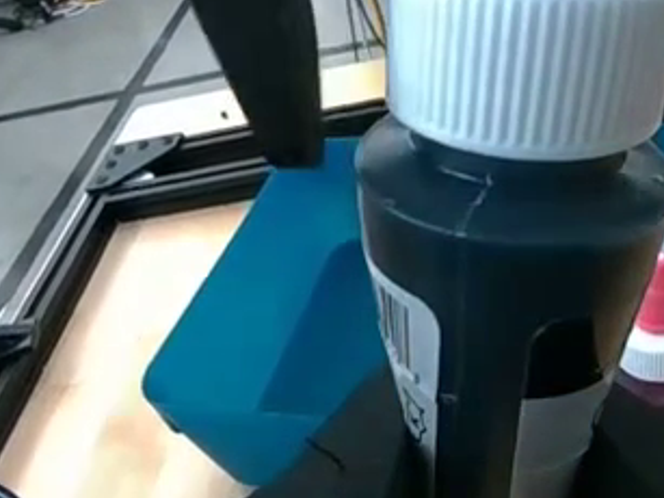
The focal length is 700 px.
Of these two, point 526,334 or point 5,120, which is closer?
point 526,334

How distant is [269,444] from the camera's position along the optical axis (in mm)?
277

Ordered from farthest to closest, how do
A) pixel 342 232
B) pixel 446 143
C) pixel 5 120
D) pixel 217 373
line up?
pixel 5 120 → pixel 342 232 → pixel 217 373 → pixel 446 143

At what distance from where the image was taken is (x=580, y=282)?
6.0cm

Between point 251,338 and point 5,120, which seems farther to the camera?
point 5,120

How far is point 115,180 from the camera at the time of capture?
1.729 feet

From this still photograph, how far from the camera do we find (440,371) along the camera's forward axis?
0.223 feet

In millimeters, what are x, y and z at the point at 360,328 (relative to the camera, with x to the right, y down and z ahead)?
(16, 42, 375)

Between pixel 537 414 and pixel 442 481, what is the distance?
0.01 m

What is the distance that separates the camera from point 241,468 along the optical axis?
30.4cm

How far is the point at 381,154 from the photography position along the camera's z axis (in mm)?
68

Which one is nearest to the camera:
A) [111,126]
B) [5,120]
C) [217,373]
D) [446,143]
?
[446,143]

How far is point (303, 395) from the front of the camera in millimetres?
351

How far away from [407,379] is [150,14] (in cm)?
381.0

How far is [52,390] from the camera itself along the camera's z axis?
0.41 m

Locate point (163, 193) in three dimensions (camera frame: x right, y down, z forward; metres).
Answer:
(-0.114, -0.038, 0.504)

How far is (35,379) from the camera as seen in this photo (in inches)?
16.40

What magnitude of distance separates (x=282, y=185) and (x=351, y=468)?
0.32m

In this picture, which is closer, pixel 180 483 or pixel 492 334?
pixel 492 334

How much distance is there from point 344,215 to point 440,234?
36.6 cm

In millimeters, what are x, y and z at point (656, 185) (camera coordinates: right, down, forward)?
(30, -6, 62)

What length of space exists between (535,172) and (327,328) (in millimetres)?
327
